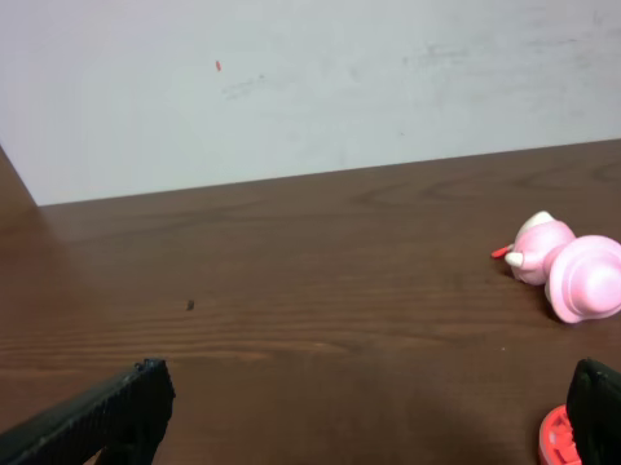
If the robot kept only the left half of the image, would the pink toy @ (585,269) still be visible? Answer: No.
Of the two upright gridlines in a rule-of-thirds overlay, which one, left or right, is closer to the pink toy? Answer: Right.
